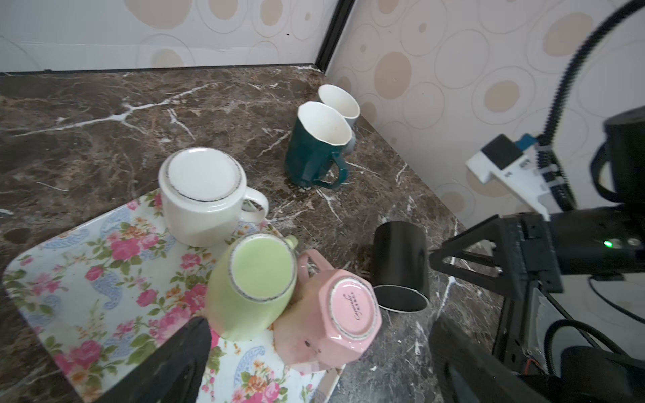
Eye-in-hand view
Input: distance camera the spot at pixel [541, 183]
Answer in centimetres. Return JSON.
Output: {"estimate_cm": 22.8}
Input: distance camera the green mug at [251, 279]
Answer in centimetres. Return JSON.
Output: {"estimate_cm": 17.9}
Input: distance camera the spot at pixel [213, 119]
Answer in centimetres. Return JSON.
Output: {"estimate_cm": 39.3}
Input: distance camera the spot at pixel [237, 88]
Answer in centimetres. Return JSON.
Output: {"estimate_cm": 46.1}
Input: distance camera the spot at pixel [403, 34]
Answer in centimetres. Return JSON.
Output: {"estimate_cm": 54.4}
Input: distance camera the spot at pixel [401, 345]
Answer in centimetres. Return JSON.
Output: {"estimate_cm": 31.6}
